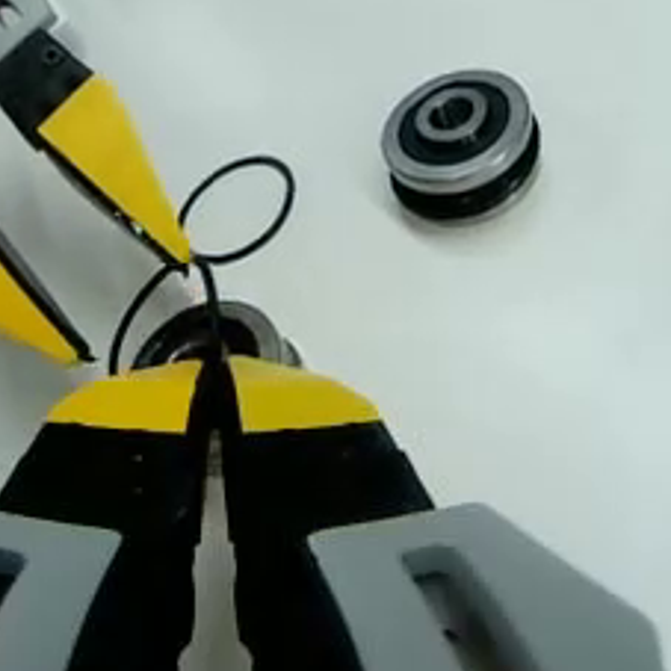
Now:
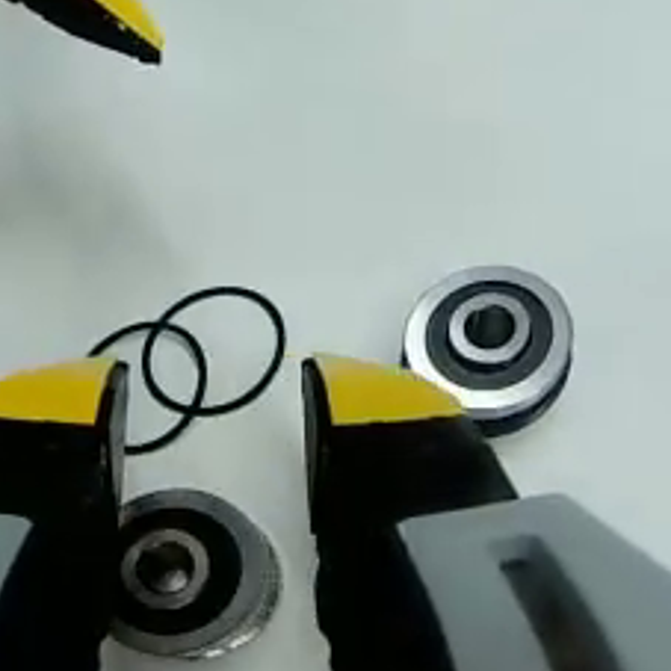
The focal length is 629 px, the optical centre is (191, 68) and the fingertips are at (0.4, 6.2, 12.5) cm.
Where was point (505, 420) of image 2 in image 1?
[474, 194]
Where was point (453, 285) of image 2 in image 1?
[418, 94]
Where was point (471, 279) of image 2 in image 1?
[434, 86]
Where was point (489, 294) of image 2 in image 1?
[450, 90]
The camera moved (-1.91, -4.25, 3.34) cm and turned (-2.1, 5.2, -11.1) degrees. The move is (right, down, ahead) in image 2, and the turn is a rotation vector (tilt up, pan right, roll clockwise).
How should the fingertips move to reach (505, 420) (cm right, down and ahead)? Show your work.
In image 1: (474, 194)
Lens distortion: too large to triangulate
Estimated depth ≈ 11.2 cm
Right of the camera ≈ 7.0 cm
Down from the camera ≈ 7.9 cm
Offset = (right, down, depth) - fingertips = (7.0, 7.9, 11.2) - (0.4, 6.2, 12.5) = (6.6, 1.7, -1.3) cm
If I closed now, would that point be between the fingertips? no
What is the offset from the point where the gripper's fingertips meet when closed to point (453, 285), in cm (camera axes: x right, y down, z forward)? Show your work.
In image 1: (418, 94)
Lens distortion: too large to triangulate
Estimated depth ≈ 14.1 cm
Right of the camera ≈ 6.6 cm
Down from the camera ≈ 5.4 cm
Offset = (right, down, depth) - fingertips = (6.6, 5.4, 14.1) - (0.4, 6.2, 12.5) = (6.2, -0.8, 1.6) cm
If I closed now, would that point be between the fingertips? no
